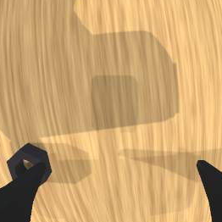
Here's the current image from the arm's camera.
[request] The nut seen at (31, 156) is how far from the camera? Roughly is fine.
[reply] Around 5 inches.
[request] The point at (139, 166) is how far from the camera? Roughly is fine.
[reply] Around 5 inches.
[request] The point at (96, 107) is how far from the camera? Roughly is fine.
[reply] Around 5 inches.
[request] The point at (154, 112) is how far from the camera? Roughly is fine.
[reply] Around 5 inches.
